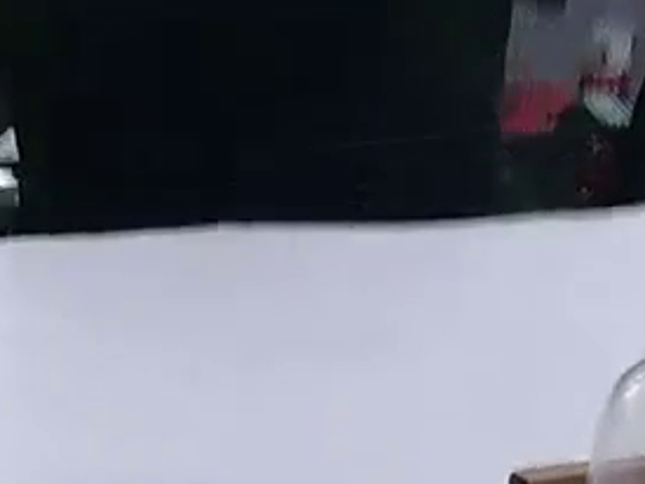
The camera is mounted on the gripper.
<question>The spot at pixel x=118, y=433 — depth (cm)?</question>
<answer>30.9 cm</answer>
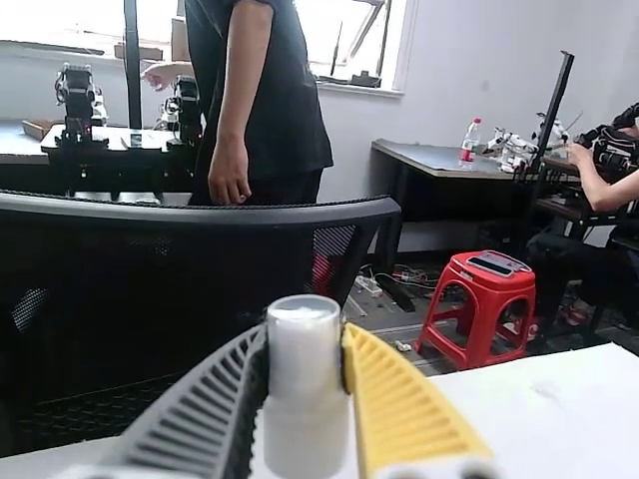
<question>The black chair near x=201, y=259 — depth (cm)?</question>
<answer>47.1 cm</answer>
